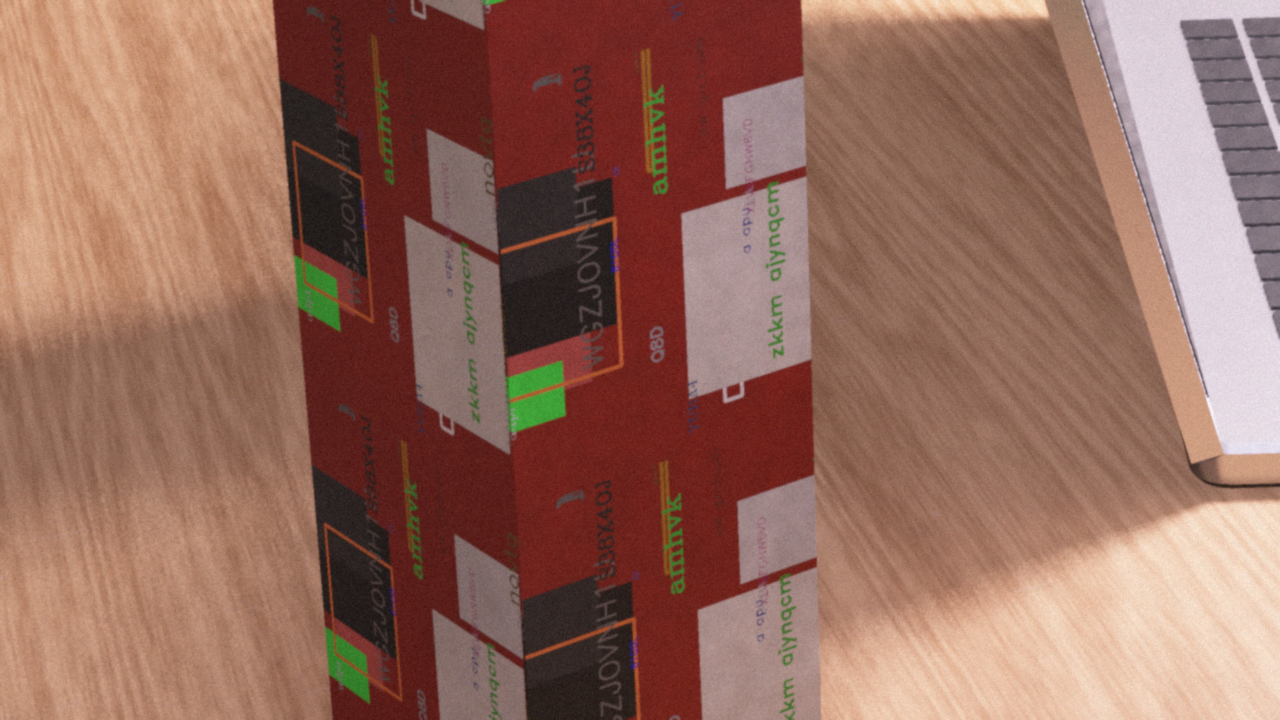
Query: Please give distance of point (821, 637) from point (567, 703).
Options: 1482 mm | 712 mm | 342 mm | 164 mm
Result: 164 mm
Query: Is point (1240, 241) less than 2600 mm out from the lens?
Options: Yes | No
Result: Yes
Query: I'd like the distance from the camera to point (766, 487).
Options: 1633 mm | 344 mm | 749 mm | 158 mm
Result: 749 mm
Query: Between point (821, 637) and point (40, 355), which is nearer the lens?
Options: point (821, 637) | point (40, 355)
Result: point (821, 637)
Query: does point (1173, 455) sit closer to the lens than point (567, 703) does
Options: Yes | No
Result: No
Query: Camera-to-point (193, 527) range?
Options: 2016 mm | 958 mm
Result: 958 mm
Query: Next, the distance between point (193, 527) and point (766, 487).
Options: 247 mm | 171 mm
Result: 247 mm
